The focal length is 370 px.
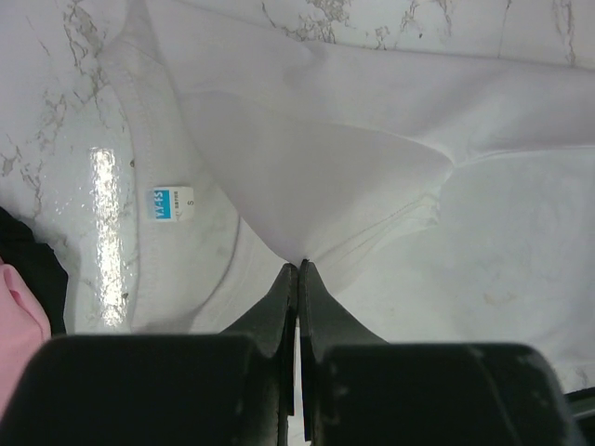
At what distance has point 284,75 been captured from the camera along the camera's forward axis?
0.849ft

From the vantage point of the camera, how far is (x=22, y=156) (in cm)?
21.9

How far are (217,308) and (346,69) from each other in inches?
8.22

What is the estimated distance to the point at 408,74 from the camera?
0.954 feet

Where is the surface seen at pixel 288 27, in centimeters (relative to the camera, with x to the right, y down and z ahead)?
(-1.0, -13.8, 25.4)

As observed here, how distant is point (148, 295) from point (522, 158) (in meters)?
0.36

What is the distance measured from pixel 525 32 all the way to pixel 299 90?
22.3 centimetres

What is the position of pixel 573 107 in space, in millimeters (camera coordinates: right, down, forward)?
(269, -117, 358)

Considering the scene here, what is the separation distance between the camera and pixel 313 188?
28.3cm

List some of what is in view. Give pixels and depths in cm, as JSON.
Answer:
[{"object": "small blue size label", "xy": [160, 207], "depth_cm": 25.3}]

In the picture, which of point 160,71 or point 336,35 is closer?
point 160,71

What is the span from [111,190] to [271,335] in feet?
0.68

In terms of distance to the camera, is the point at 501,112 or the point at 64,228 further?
the point at 501,112

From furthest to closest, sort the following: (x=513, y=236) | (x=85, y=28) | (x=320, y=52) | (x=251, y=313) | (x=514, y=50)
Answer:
(x=513, y=236) → (x=514, y=50) → (x=320, y=52) → (x=85, y=28) → (x=251, y=313)

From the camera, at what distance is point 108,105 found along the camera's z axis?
22.8 cm

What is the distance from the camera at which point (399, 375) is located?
33 mm

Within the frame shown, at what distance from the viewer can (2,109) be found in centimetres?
21.0

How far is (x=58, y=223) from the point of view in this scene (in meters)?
0.23
